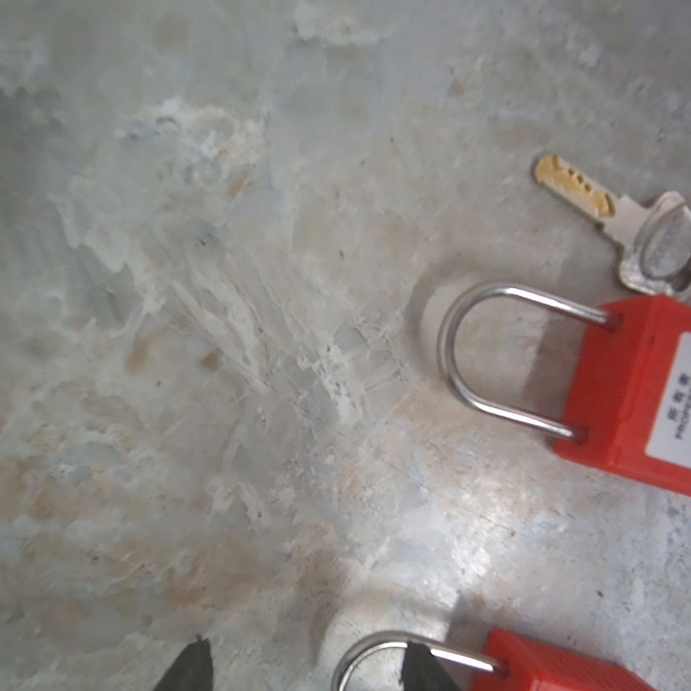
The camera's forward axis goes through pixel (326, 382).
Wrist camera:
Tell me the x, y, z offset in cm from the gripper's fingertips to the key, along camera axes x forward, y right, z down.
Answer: [2.1, 9.3, -9.3]
